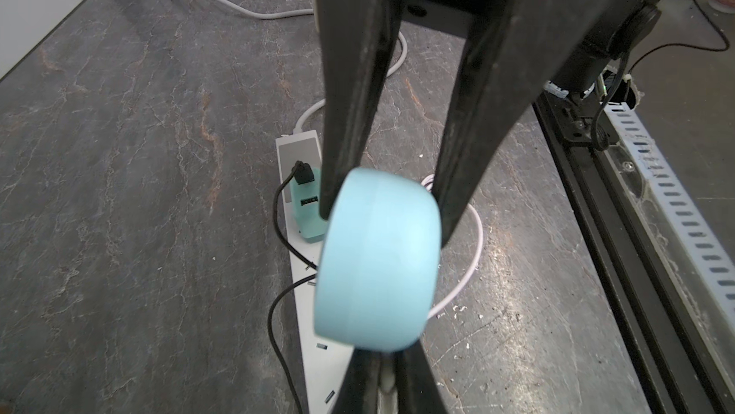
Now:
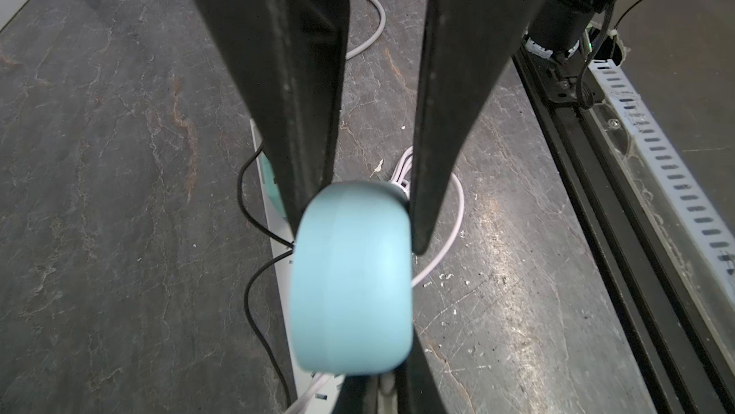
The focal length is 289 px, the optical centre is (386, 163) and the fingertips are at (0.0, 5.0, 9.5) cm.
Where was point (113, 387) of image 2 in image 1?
[126, 397]
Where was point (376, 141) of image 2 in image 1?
[394, 168]
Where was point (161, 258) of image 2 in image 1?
[181, 268]
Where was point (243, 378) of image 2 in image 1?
[254, 398]
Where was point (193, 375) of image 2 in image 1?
[205, 391]
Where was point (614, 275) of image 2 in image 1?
[628, 320]
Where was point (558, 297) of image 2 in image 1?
[571, 338]
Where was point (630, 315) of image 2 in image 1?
[645, 363]
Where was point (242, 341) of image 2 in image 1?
[255, 359]
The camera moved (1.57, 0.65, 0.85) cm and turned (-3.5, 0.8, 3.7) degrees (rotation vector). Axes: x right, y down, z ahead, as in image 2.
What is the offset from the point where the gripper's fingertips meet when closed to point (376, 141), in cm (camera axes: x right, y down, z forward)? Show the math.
Match in image 1: (394, 168)
Lens distortion: small
With the camera's turn undone = (394, 168) rotated by (3.5, -0.8, -3.7) degrees = (390, 150)
Shift in x = 390 - 376 = 14 px
Pixels from centre = 390 - 386 = 4 px
Depth = (focal length × move right - pixels from centre × move ahead) / shift = (289 × 1.57 - 4 × 0.85) / 14 = (453.73 - 3.4) / 14 = 450.33 / 14 = 32.2 cm
Right of the camera ≈ -1.1 cm
Down from the camera ≈ -2.3 cm
Offset = (right, down, depth) - fingertips = (-1.1, -2.3, 32.2) - (0.0, 5.0, 9.5) = (-1.1, -7.3, 22.7) cm
Between the fingers? no
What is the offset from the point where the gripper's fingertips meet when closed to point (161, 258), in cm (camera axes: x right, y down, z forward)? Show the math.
Match in image 1: (181, 268)
Lens distortion: small
With the camera's turn undone = (181, 268) rotated by (3.5, -0.8, -3.7) degrees = (186, 262)
Shift in x = 186 - 161 = 25 px
Pixels from centre = 186 - 386 = -200 px
Depth = (focal length × move right - pixels from centre × move ahead) / shift = (289 × 1.57 - (-200) × 0.85) / 25 = (453.73 - (-170)) / 25 = 623.73 / 25 = 24.9 cm
Right of the camera ≈ -19.4 cm
Down from the camera ≈ 7.6 cm
Offset = (right, down, depth) - fingertips = (-19.4, 7.6, 24.9) - (0.0, 5.0, 9.5) = (-19.4, 2.6, 15.4) cm
Between the fingers? no
